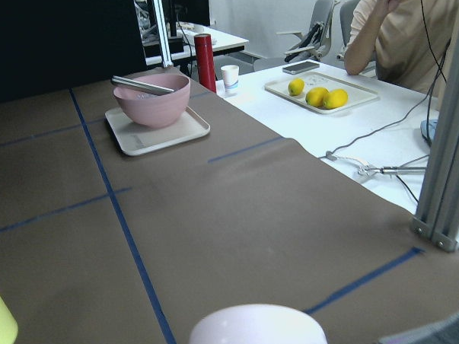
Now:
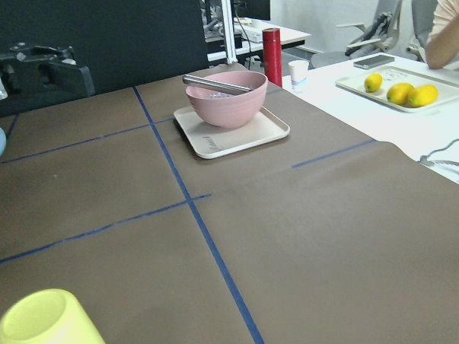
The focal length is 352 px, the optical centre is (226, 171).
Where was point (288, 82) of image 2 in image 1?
[221, 86]
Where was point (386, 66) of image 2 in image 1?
[310, 72]
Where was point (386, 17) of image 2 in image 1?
[319, 26]
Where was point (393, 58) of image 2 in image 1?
[318, 65]
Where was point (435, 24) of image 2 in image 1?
[351, 35]
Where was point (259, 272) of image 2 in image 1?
[165, 251]
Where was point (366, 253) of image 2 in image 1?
[257, 232]
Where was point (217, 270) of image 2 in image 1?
[128, 252]
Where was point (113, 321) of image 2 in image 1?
[28, 300]
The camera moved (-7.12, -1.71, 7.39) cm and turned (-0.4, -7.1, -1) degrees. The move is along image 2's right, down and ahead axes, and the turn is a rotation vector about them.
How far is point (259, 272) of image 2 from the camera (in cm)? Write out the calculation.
In image 1: (165, 251)
Lens distortion: small
Without the rotation = (165, 251) rotated by (0.4, 7.1, 1) degrees = (208, 247)
Shift in x = 208 - 259 = -51 px
Pixels from centre = 208 - 226 = -18 px
Depth = (focal length · move right - pixels from centre · move ahead) / shift = (352 · (-7.12) - (-18) · 7.39) / (-51) = (-2506.24 - (-133.02)) / (-51) = -2373.22 / (-51) = 46.5 cm
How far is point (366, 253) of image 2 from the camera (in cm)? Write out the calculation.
In image 1: (257, 232)
Lens distortion: small
Without the rotation = (257, 232) rotated by (0.4, 7.1, 1) degrees = (301, 232)
Shift in x = 301 - 366 = -65 px
Pixels from centre = 301 - 226 = 75 px
Depth = (focal length · move right - pixels from centre · move ahead) / shift = (352 · (-7.12) - 75 · 7.39) / (-65) = (-2506.24 - 554.25) / (-65) = -3060.49 / (-65) = 47.1 cm
